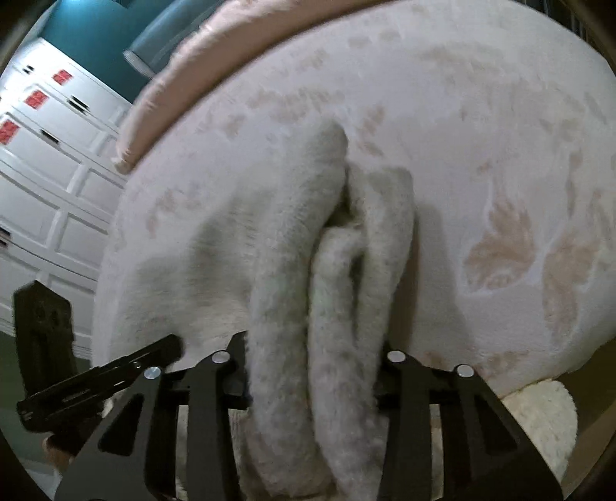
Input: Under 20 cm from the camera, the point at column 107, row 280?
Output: no
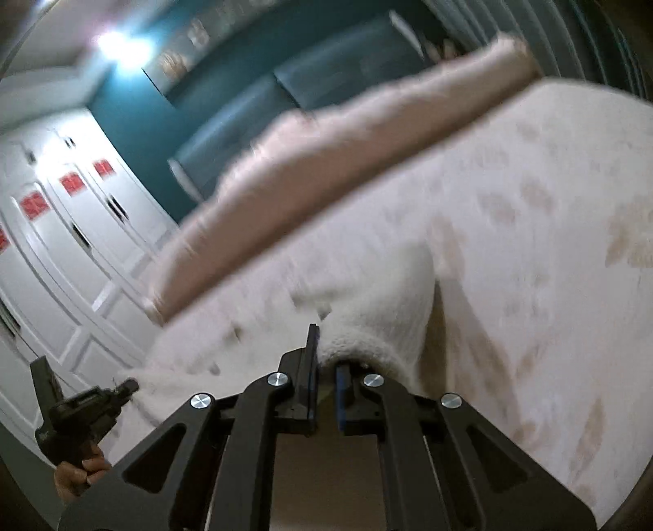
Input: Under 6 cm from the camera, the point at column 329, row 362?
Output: no
